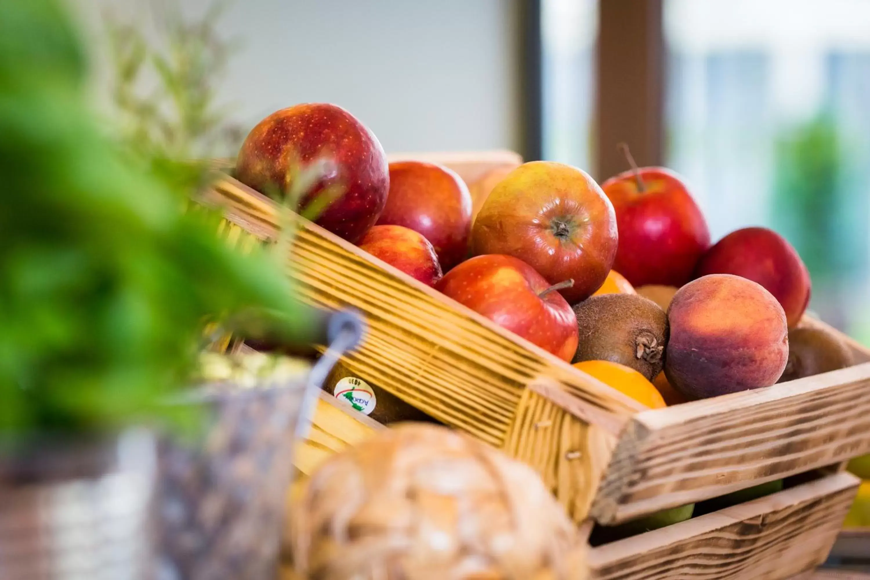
Which is the more distant of the wooden crate slat seen at (425, 302) and the yellow and red apple seen at (550, 225)?
Answer:
That's the yellow and red apple.
Camera-to-red apple seen at (311, 146) range, in inches?
Answer:
27.1 inches, roughly.
the spot at pixel (108, 230) or the peach seen at (725, 337) nearer to camera
Answer:
It's the spot at pixel (108, 230).
Guess how far the orange seen at (624, 381) is from the lens. Give it in inches.
Answer:
25.5 inches from the camera.
please estimate depth for the kiwi fruit seen at (370, 397)
Give it in inches.
Answer:
26.8 inches, roughly.
